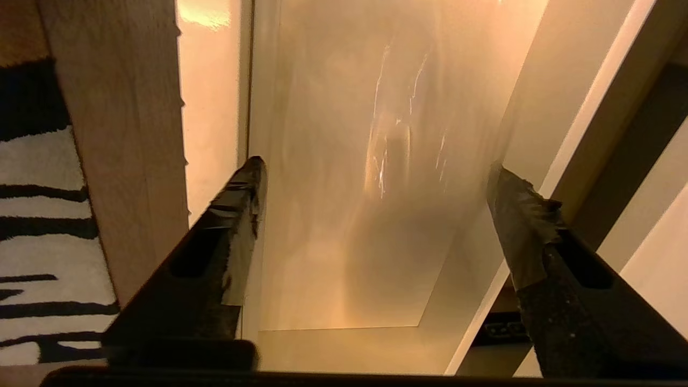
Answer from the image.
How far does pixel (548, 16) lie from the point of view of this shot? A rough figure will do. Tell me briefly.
The camera's distance to pixel (548, 16) comes out to 22 centimetres.

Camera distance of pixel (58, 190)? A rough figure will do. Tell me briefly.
From the lens, pixel (58, 190) is about 52 centimetres away.

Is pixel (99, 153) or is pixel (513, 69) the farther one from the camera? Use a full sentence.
Between pixel (99, 153) and pixel (513, 69), the one lying at greater depth is pixel (99, 153).

